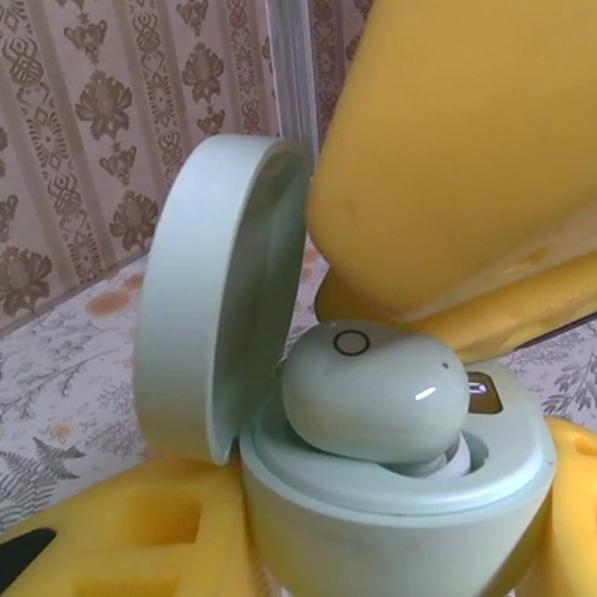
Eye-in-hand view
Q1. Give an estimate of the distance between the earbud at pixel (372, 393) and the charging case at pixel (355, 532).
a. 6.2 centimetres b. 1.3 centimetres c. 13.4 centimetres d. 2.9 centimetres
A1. b. 1.3 centimetres

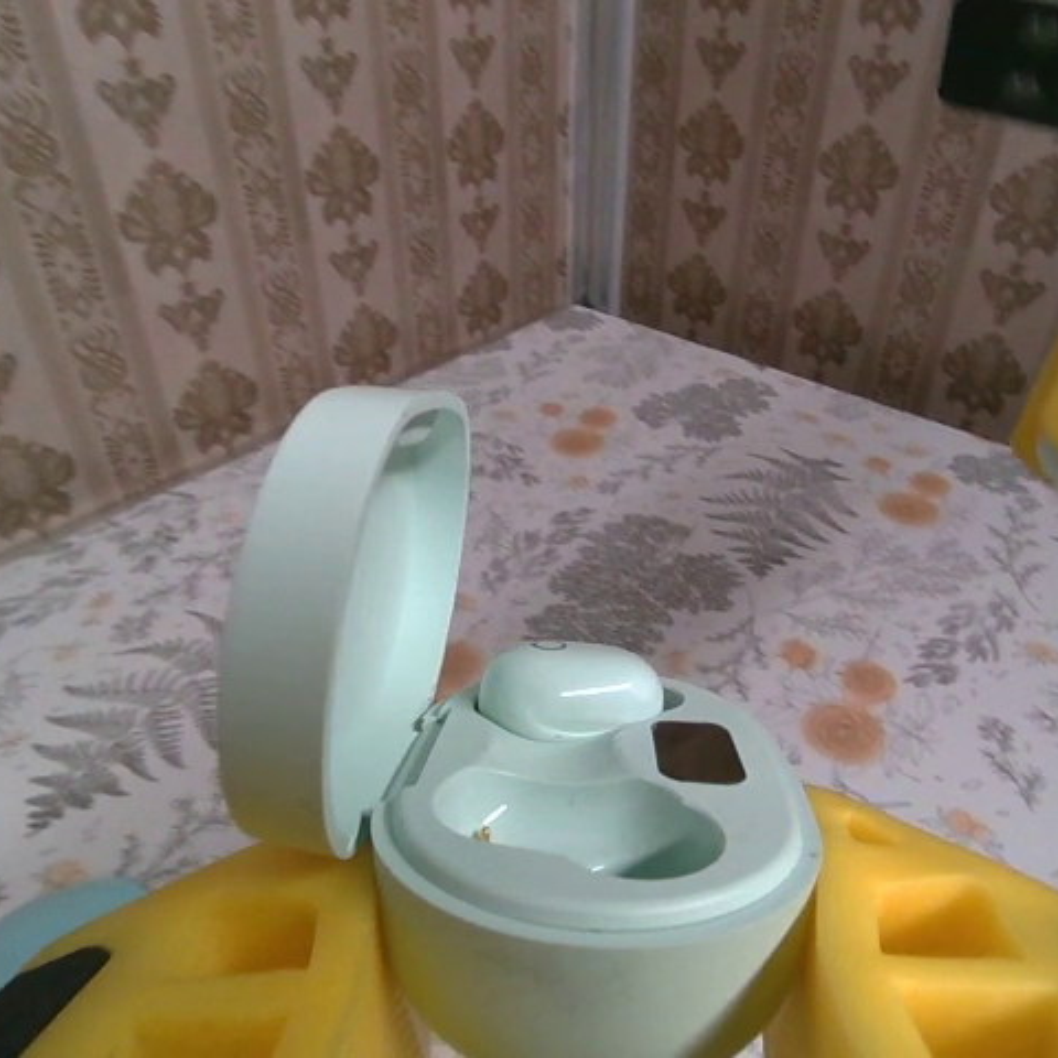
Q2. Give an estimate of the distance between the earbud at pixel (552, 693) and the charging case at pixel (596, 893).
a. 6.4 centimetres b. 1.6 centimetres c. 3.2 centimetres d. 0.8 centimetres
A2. c. 3.2 centimetres

